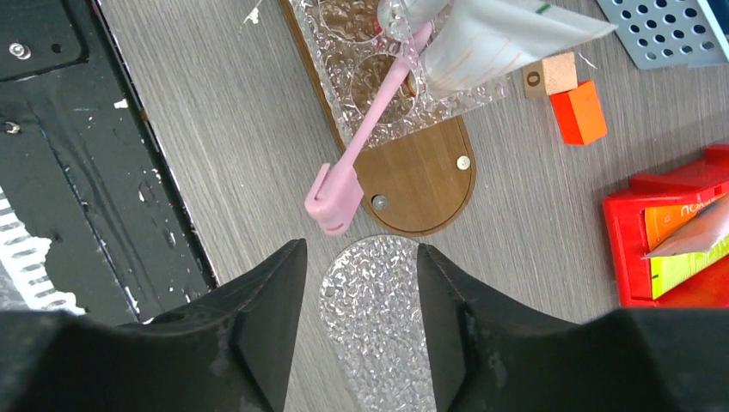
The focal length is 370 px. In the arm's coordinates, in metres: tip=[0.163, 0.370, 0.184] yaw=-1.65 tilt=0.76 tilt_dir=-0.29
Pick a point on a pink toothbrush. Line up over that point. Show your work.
Pink toothbrush: at (336, 196)
Where the gripper would land: (350, 236)
Gap right in the image: about -0.007 m
Gap up in the image: about 0.021 m
Image right, in the arm's axes = (cos(yaw), sin(yaw)) = (cos(-1.65), sin(-1.65)) = (-0.079, -0.997)
Image up, in the arm's axes = (-sin(yaw), cos(yaw)) = (0.997, -0.079)
Move = gap right * image right + gap up * image up = -0.007 * (-0.079, -0.997) + 0.021 * (0.997, -0.079) = (0.021, 0.005) m
Target = tip + move = (0.163, 0.370) + (0.021, 0.005) = (0.184, 0.375) m
Distance to move = sqrt(0.021^2 + 0.005^2) = 0.022 m
Already lined up (within 0.02 m)? 0.022 >= 0.02, so no
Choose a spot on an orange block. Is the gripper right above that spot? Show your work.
Orange block: at (578, 112)
Where the gripper would land: (350, 236)
Gap right in the image: about 0.218 m
Gap up in the image: about 0.074 m
Image right, in the arm's axes = (cos(yaw), sin(yaw)) = (cos(-1.65), sin(-1.65)) = (-0.079, -0.997)
Image up, in the arm's axes = (-sin(yaw), cos(yaw)) = (0.997, -0.079)
Move = gap right * image right + gap up * image up = 0.218 * (-0.079, -0.997) + 0.074 * (0.997, -0.079) = (0.057, -0.223) m
Target = tip + move = (0.163, 0.370) + (0.057, -0.223) = (0.220, 0.147) m
Distance to move = sqrt(0.057^2 + (-0.223)^2) = 0.230 m
Lined up (within 0.02 m)? 0.230 >= 0.02, so no
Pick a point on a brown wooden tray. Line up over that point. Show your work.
Brown wooden tray: at (421, 184)
Where the gripper would land: (350, 236)
Gap right in the image: about 0.077 m
Gap up in the image: about 0.013 m
Image right, in the arm's axes = (cos(yaw), sin(yaw)) = (cos(-1.65), sin(-1.65)) = (-0.079, -0.997)
Image up, in the arm's axes = (-sin(yaw), cos(yaw)) = (0.997, -0.079)
Move = gap right * image right + gap up * image up = 0.077 * (-0.079, -0.997) + 0.013 * (0.997, -0.079) = (0.007, -0.078) m
Target = tip + move = (0.163, 0.370) + (0.007, -0.078) = (0.170, 0.292) m
Distance to move = sqrt(0.007^2 + (-0.078)^2) = 0.078 m
Already lined up (within 0.02 m)? 0.078 >= 0.02, so no
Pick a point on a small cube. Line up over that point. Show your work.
Small cube: at (550, 75)
Where the gripper would land: (350, 236)
Gap right in the image: about 0.184 m
Gap up in the image: about 0.102 m
Image right, in the arm's axes = (cos(yaw), sin(yaw)) = (cos(-1.65), sin(-1.65)) = (-0.079, -0.997)
Image up, in the arm's axes = (-sin(yaw), cos(yaw)) = (0.997, -0.079)
Move = gap right * image right + gap up * image up = 0.184 * (-0.079, -0.997) + 0.102 * (0.997, -0.079) = (0.087, -0.192) m
Target = tip + move = (0.163, 0.370) + (0.087, -0.192) = (0.250, 0.178) m
Distance to move = sqrt(0.087^2 + (-0.192)^2) = 0.211 m
Already lined up (within 0.02 m)? 0.211 >= 0.02, so no
